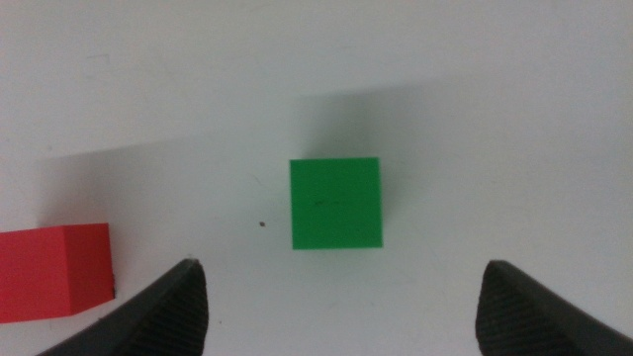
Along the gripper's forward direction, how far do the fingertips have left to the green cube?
About 12 cm.

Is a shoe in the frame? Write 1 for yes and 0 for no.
0

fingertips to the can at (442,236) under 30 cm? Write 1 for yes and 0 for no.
Can not visible.

